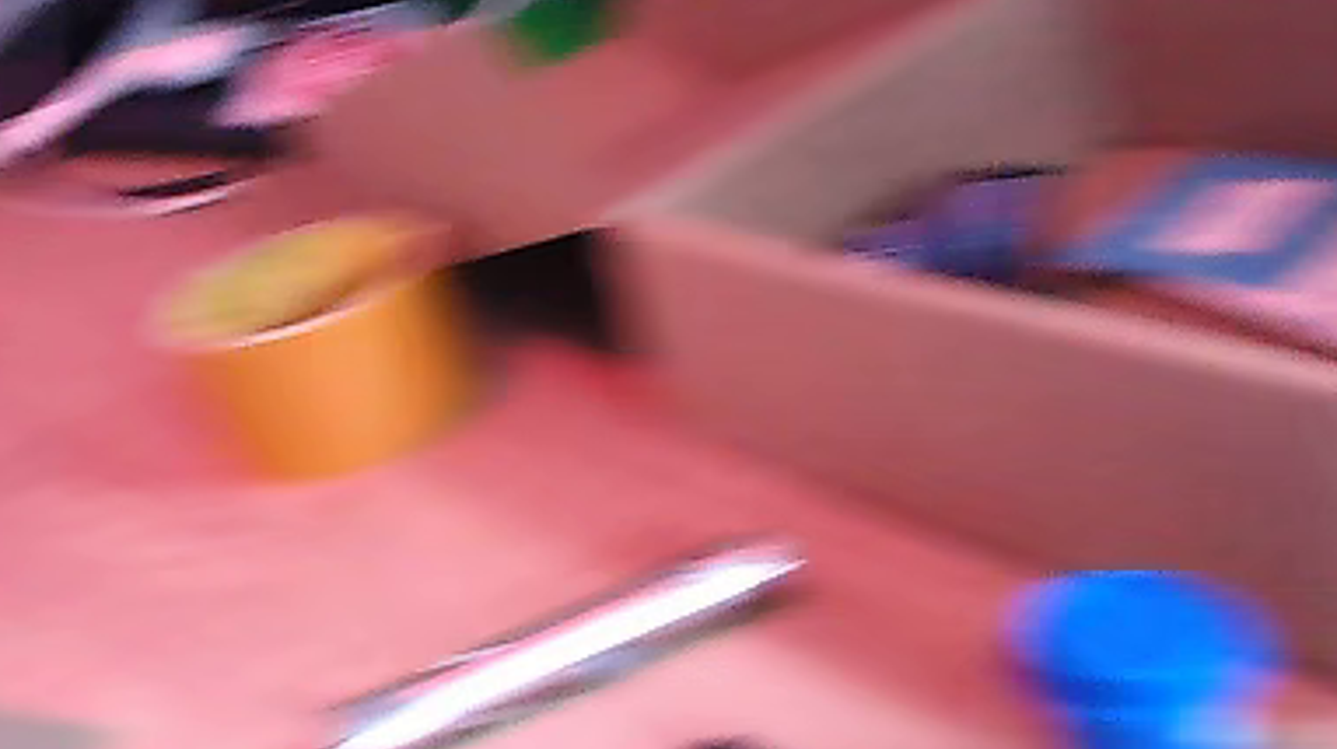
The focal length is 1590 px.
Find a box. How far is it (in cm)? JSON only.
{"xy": [806, 15], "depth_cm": 59.4}
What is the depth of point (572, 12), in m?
0.723
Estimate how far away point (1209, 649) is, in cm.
26.1
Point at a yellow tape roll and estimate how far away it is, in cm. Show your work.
Position in the image: (323, 341)
Edges: (205, 395), (458, 300)
Span in the image = sqrt((458 - 205)**2 + (395 - 300)**2) = 270 px
True span ~ 8.3 cm
Depth = focal length * true span / span in the image = 1590 * 8.3 / 270 = 48.9 cm
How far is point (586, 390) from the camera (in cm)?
48.4
